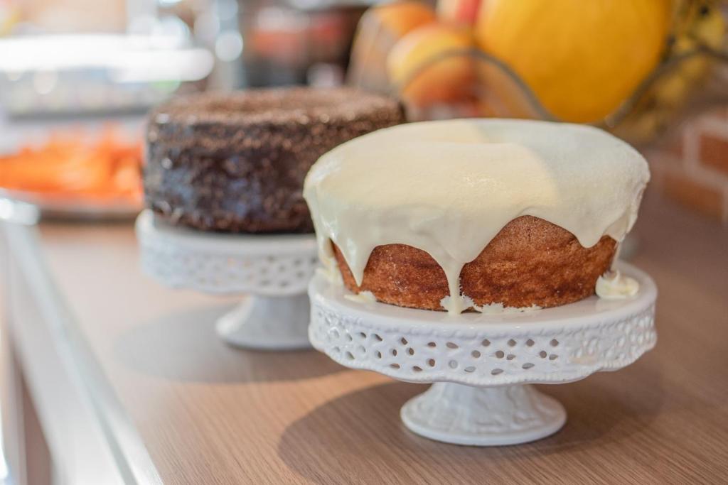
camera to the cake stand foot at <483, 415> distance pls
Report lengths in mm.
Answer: 947 mm
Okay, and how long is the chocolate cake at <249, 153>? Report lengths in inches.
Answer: 8.5 in
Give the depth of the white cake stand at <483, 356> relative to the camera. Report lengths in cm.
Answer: 86.6 cm
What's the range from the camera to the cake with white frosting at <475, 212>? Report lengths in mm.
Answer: 851 mm
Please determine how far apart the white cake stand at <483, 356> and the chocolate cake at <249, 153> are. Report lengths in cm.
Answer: 30.8 cm
